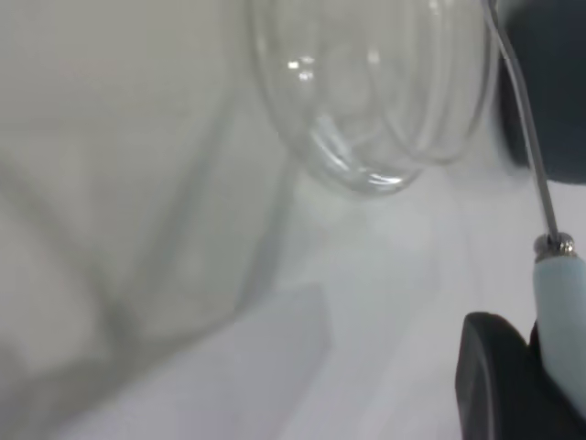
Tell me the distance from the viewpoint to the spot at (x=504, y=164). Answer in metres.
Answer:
0.253 metres
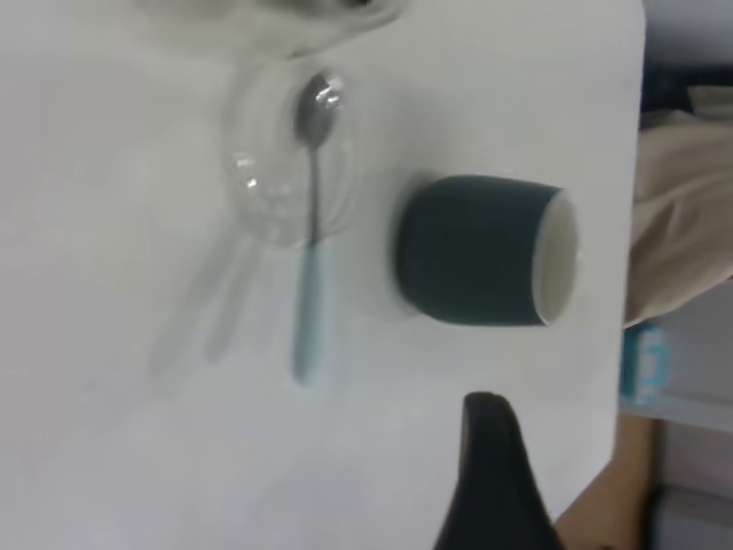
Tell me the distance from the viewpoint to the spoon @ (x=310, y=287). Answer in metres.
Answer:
0.356 metres
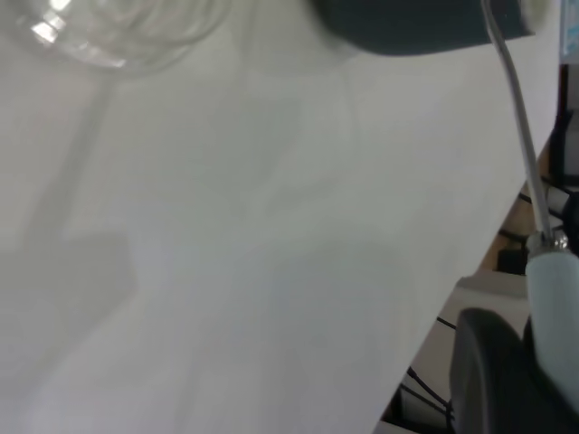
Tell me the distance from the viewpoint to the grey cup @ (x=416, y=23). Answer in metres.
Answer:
0.235 metres
